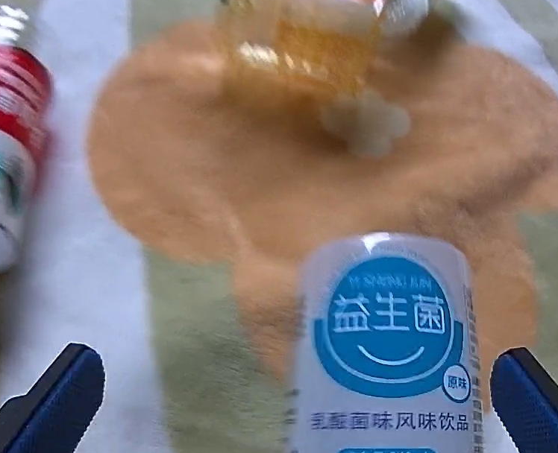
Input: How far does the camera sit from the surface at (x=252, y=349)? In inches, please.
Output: About 6.5 inches.
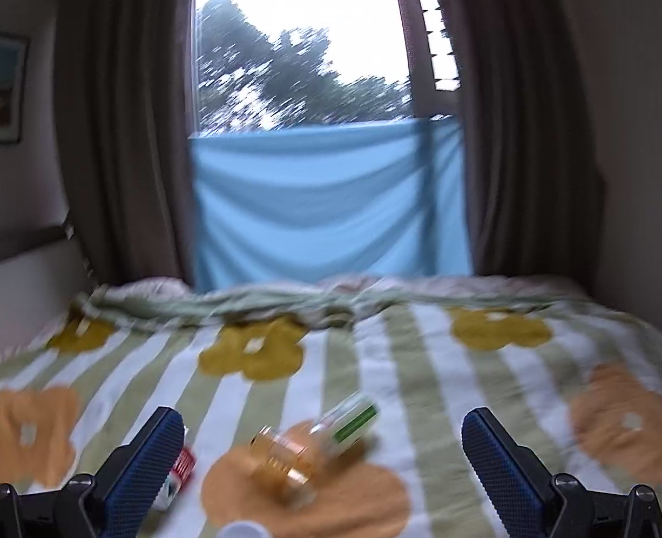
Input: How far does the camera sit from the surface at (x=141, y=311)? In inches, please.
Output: About 33.2 inches.
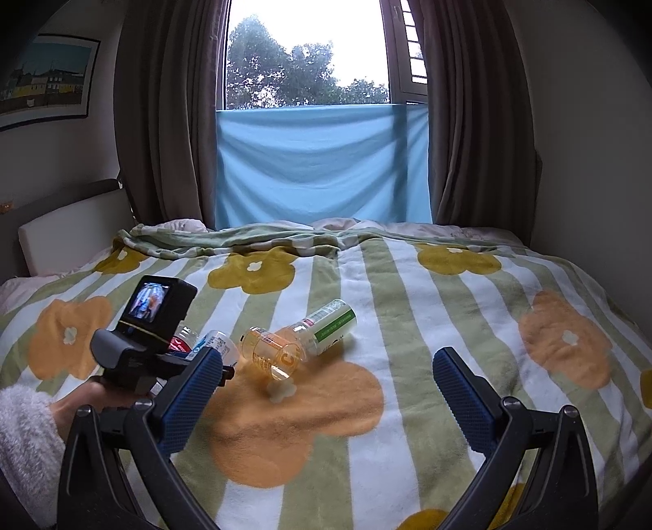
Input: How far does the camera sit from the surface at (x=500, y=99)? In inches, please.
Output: About 28.7 inches.
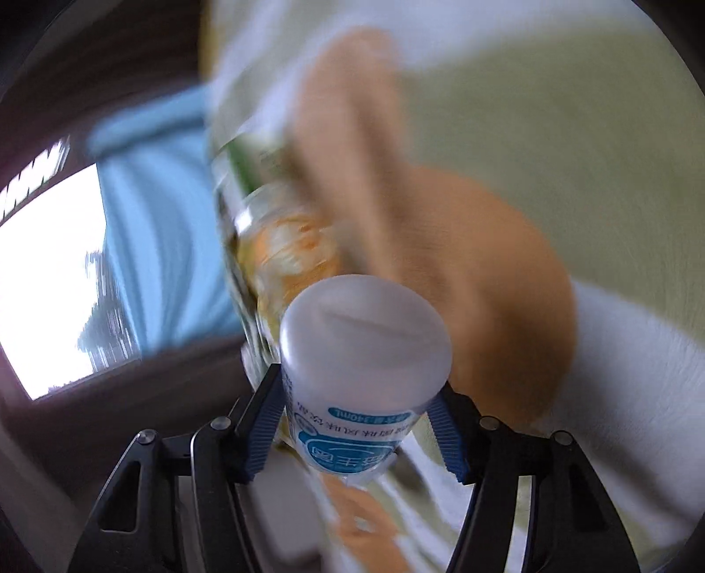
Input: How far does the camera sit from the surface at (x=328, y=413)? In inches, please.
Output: About 2.9 inches.
